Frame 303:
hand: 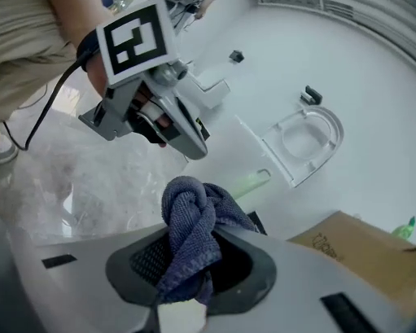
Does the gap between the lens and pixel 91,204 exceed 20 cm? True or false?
true
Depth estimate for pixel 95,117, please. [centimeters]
11.3 cm
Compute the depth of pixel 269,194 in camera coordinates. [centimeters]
33.4 cm
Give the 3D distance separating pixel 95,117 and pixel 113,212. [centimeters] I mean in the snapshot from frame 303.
31.3 cm
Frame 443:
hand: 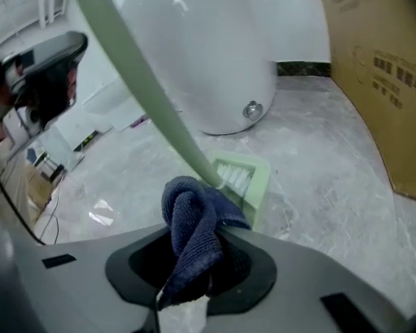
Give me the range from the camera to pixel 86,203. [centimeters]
36.0 cm
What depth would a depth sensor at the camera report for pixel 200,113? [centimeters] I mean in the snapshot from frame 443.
33.7 cm
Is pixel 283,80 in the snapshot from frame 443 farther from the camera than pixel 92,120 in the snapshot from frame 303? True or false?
true
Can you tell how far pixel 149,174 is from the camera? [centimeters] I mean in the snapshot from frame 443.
36.5 cm
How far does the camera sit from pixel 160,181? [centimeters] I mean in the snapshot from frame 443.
32.8 cm
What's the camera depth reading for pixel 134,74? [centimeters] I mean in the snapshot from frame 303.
7.6 cm
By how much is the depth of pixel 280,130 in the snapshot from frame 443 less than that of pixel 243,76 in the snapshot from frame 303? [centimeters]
91.6 cm
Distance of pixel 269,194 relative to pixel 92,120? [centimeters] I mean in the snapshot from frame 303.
41.3 cm
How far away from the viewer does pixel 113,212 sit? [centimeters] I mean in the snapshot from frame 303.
30.0 cm
